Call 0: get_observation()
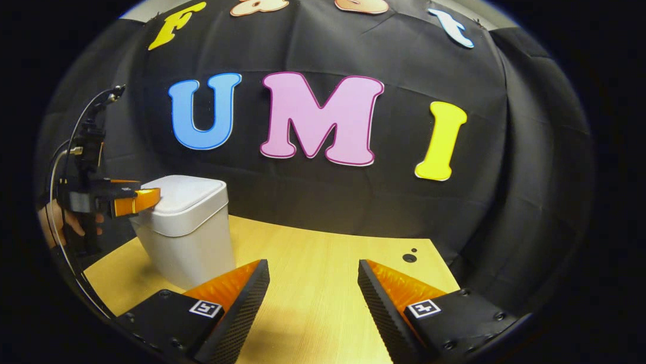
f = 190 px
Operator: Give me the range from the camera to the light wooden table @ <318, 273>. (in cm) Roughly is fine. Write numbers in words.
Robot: Forty-nine centimetres
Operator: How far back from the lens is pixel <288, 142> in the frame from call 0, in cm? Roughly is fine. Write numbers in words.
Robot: Fifty-five centimetres
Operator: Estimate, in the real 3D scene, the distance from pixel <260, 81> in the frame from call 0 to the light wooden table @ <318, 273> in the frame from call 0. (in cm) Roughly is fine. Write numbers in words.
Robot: Sixty-six centimetres
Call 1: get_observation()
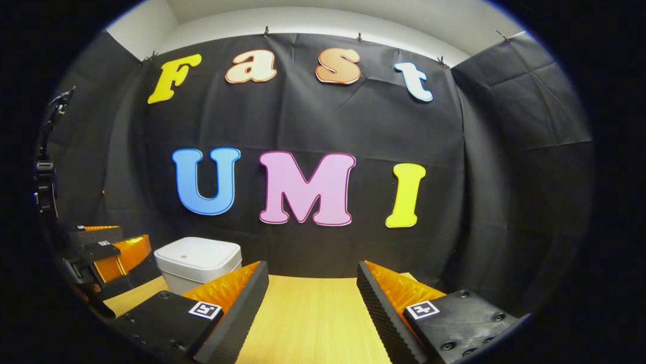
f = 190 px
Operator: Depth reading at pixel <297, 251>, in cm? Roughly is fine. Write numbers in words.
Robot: Seventy-two centimetres
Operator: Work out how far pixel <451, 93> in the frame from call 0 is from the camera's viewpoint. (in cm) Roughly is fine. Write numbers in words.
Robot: Forty-five centimetres
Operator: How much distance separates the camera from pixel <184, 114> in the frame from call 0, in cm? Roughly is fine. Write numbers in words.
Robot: Fifty centimetres
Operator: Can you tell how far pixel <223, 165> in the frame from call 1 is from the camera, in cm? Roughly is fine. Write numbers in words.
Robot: Sixty-three centimetres
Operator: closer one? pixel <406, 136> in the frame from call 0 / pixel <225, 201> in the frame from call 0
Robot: Pixel <225, 201> in the frame from call 0
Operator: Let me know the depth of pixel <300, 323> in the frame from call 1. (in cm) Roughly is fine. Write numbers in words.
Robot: Forty-three centimetres
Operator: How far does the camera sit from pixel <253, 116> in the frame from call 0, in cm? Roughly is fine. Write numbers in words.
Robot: Fifty-two centimetres
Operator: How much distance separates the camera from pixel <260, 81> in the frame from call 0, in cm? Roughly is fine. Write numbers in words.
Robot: Forty-seven centimetres
